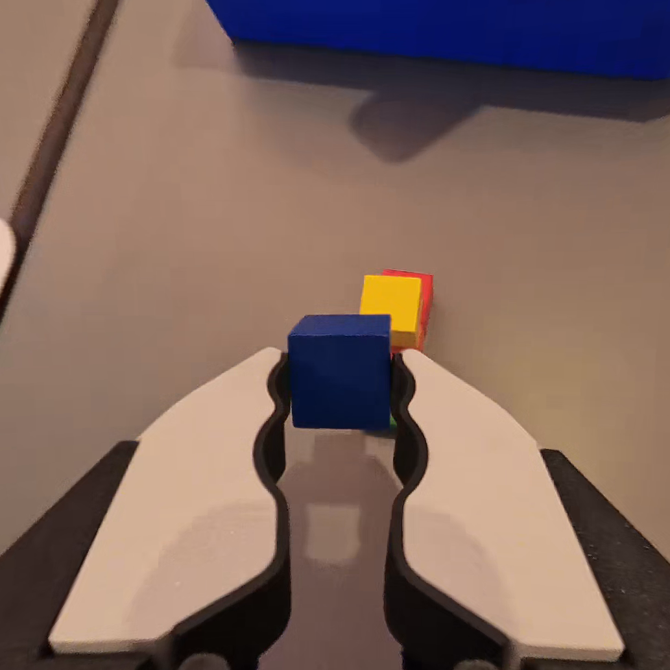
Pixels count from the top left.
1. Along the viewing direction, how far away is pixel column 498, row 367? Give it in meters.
0.262 meters from the camera.
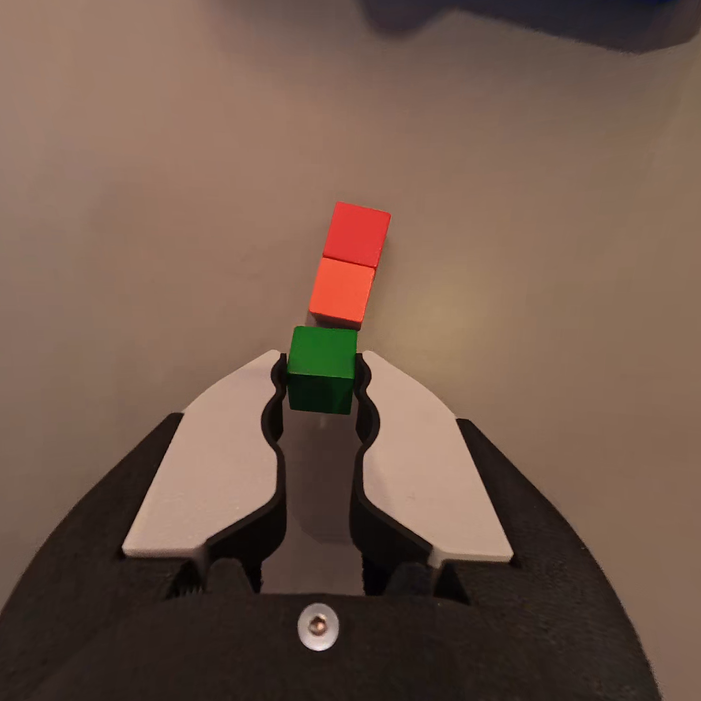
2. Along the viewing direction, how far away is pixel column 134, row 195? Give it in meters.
0.191 meters from the camera.
